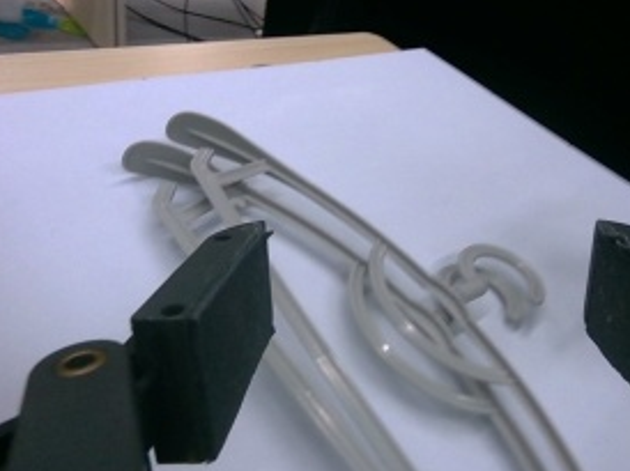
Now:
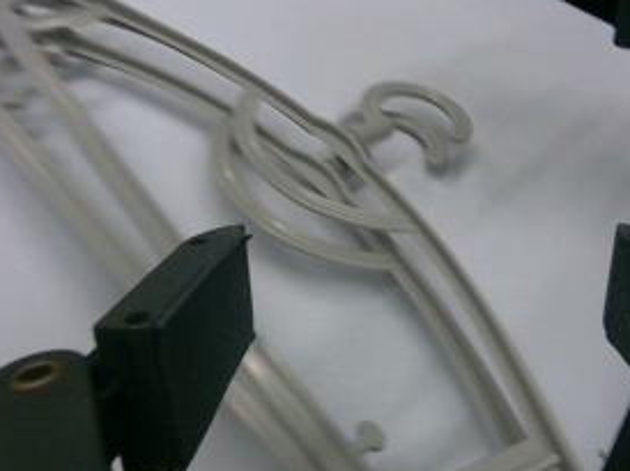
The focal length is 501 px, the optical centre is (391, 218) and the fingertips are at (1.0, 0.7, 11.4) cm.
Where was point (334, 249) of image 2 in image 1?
[442, 389]
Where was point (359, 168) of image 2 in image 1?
[461, 319]
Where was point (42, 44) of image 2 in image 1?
[229, 194]
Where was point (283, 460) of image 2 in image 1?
out of view
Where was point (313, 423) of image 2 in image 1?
out of view
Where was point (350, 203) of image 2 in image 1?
[455, 351]
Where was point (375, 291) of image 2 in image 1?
[475, 429]
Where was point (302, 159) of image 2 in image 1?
[417, 309]
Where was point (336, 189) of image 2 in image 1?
[445, 338]
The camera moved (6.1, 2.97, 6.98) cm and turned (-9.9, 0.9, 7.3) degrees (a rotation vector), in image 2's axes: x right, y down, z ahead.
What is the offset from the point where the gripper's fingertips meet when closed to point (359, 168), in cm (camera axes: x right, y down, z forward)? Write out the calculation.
Match in image 1: (461, 319)
Lens distortion: small
Without the rotation = (461, 319) rotated by (9.9, -0.9, -7.3) degrees = (458, 222)
Disparity in x = 458 - 359 = 99 px
Pixels from centre = 458 - 391 = 67 px
Depth = (focal length * move right - pixels from centre * move ahead) / disparity = (501 * 6.1 - 67 * 6.98) / 99 = (3056.1 - 467.66) / 99 = 2588.44 / 99 = 26.1 cm
Right of the camera = (x - centre x) * depth / focal length = (359 - 391) * 26.1 / 501 = -1.7 cm
Down from the camera = (y - centre y) * depth / focal length = (168 - 218) * 26.1 / 501 = -2.6 cm
Offset = (right, down, depth) - fingertips = (-1.7, -2.6, 26.1) - (1.0, 0.7, 11.4) = (-2.7, -3.3, 14.7) cm
Between the fingers? no
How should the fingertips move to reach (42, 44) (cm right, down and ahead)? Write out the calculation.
Match in image 1: (229, 194)
Lens distortion: small
Without the rotation = (229, 194) rotated by (9.9, -0.9, -7.3) degrees = (210, 128)
Disparity in x = 210 - 42 = 168 px
Pixels from centre = 210 - 391 = -181 px
Depth = (focal length * move right - pixels from centre * move ahead) / disparity = (501 * 6.1 - (-181) * 6.98) / 168 = (3056.1 - (-1263.38)) / 168 = 4319.48 / 168 = 25.7 cm
Right of the camera ≈ -18.1 cm
Down from the camera ≈ -9.0 cm
Offset = (right, down, depth) - fingertips = (-18.1, -9.0, 25.7) - (1.0, 0.7, 11.4) = (-19.1, -9.7, 14.3) cm
Between the fingers? no
